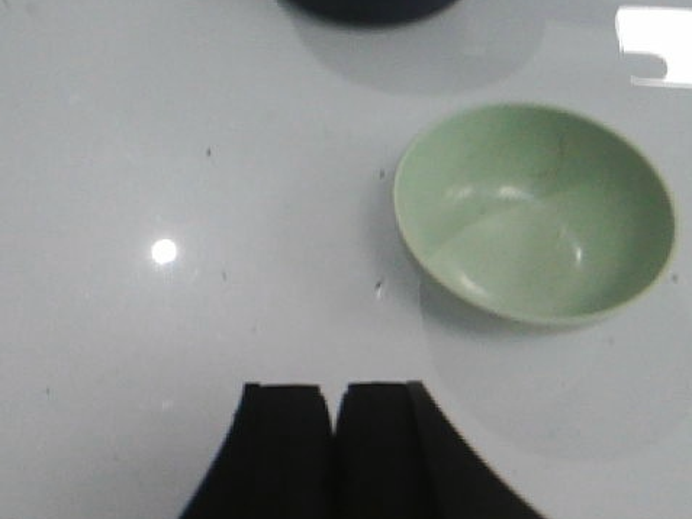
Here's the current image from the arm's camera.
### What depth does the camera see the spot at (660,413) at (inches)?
Roughly 14.0 in.

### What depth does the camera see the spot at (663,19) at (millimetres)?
Roughly 511 mm.

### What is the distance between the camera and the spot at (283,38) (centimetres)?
Roughly 49.0 cm.

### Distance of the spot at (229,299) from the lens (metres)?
Roughly 0.380 m.

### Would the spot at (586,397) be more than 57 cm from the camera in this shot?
No.

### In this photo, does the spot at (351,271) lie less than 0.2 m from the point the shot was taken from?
No.

